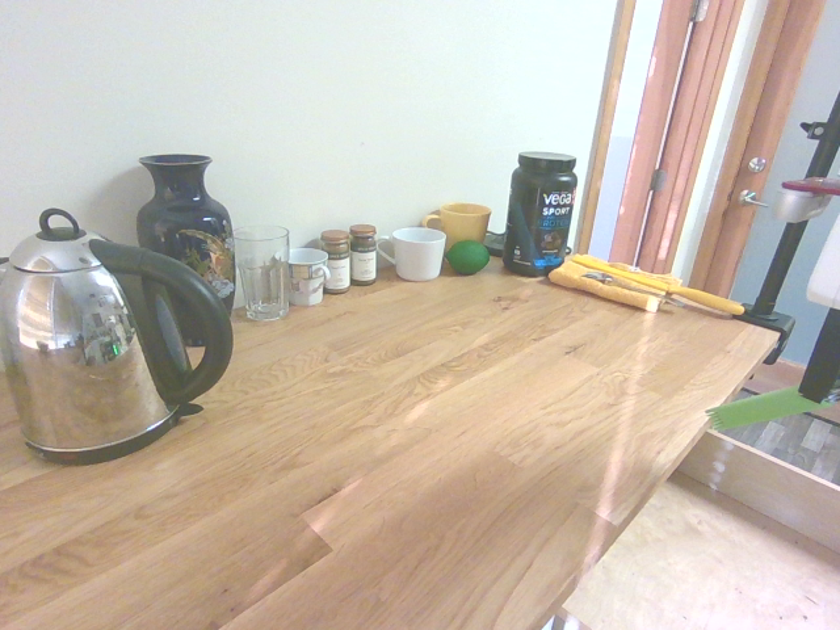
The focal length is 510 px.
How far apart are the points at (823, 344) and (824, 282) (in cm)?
10.5
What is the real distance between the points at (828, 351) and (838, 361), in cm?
1.0
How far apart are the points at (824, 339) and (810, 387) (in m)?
0.048
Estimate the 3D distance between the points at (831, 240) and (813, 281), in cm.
2.8
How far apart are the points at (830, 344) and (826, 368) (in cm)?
2.2
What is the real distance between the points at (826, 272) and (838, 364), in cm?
12.0
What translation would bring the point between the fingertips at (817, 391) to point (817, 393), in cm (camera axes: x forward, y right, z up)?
-0.9, -0.7, 0.0
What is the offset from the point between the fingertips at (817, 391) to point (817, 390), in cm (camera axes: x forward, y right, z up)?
-1.0, -0.8, 0.3
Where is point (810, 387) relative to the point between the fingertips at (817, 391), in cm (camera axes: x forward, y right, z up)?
-0.7, -1.1, 0.4
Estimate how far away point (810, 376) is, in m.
0.430
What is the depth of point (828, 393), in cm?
42.4
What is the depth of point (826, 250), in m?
0.338
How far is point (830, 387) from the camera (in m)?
0.421
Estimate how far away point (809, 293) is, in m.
0.350
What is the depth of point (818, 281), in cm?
34.2
